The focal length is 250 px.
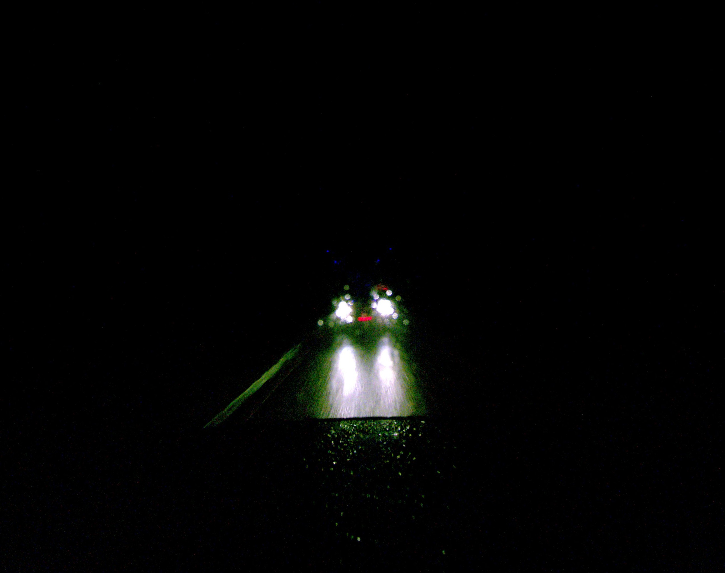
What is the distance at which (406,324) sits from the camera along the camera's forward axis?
11.2 m

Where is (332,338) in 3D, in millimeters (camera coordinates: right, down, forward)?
(-1052, 1688, 8660)

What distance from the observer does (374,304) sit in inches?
415

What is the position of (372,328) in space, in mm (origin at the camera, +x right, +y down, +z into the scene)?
(340, 1436, 9476)

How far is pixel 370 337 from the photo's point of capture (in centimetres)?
872

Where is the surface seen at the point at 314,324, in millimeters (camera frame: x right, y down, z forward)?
(-2286, 1623, 11835)

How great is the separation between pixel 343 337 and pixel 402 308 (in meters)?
11.1

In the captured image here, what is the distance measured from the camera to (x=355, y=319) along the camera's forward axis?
9.30 meters

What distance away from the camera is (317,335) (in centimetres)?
933

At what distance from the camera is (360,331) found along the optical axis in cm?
984

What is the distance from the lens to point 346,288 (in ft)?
259

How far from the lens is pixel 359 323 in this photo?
915 centimetres

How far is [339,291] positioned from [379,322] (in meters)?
56.2

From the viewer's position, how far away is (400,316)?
1408cm
